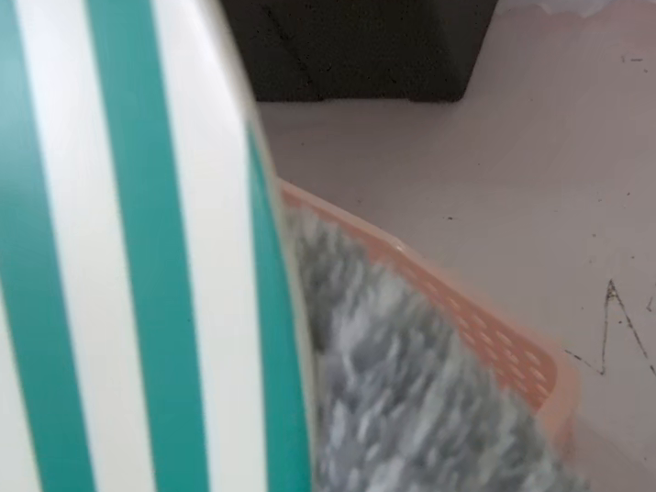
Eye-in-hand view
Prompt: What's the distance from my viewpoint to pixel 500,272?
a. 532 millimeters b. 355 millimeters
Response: b.

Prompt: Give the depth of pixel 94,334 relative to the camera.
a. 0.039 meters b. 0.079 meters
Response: b.

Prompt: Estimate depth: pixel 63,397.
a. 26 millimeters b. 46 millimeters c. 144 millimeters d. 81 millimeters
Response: d.

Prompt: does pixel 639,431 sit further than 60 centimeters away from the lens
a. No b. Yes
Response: a.

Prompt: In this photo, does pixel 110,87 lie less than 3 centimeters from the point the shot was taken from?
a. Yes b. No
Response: b.

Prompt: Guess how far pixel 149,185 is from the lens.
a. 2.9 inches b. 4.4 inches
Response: a.

